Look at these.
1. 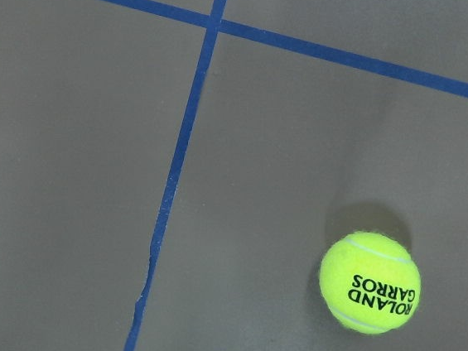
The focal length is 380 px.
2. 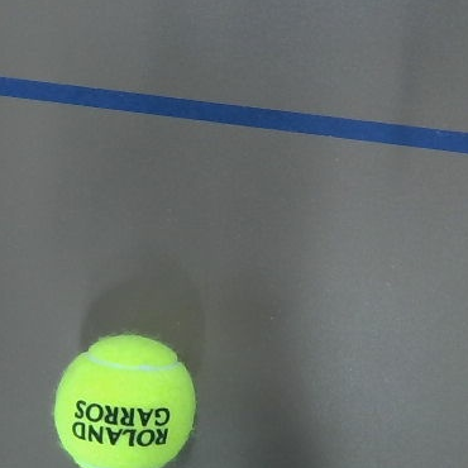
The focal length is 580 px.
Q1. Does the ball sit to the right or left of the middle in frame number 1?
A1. Right

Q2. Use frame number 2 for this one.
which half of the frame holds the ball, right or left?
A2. Left

